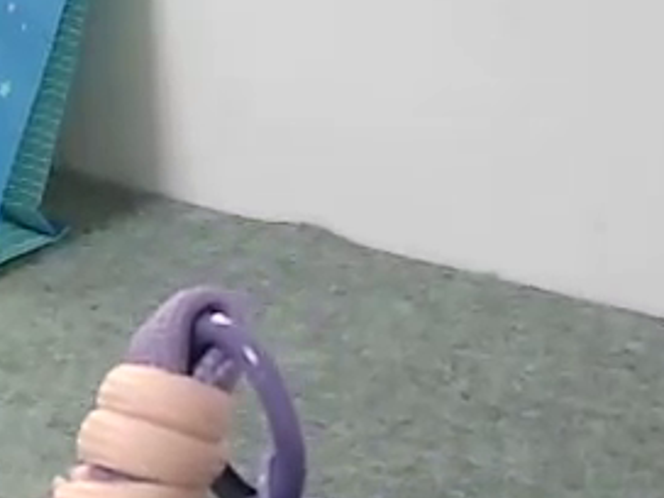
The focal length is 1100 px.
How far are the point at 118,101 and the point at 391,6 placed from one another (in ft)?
0.645

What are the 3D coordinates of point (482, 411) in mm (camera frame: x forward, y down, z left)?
(488, 71, -65)

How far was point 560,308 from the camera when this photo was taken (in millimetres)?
560

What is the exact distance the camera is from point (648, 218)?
1.784 feet

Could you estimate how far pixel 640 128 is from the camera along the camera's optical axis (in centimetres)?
52.8

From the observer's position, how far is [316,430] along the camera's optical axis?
0.475m

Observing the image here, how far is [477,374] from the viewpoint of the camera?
512 mm

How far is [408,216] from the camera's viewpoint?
0.607 m

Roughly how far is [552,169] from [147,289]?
214 millimetres

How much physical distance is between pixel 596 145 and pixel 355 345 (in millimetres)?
146

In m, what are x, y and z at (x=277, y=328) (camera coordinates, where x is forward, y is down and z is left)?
(0.547, 0.039, 0.027)

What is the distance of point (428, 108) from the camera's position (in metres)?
0.575

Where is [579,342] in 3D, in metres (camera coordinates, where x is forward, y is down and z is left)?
(0.533, 0.045, -0.116)

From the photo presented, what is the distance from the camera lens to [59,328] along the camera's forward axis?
1.802 ft

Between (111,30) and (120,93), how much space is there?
0.126 ft

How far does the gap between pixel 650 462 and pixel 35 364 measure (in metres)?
0.280

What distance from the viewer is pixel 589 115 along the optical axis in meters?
0.536

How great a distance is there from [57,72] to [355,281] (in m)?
0.197
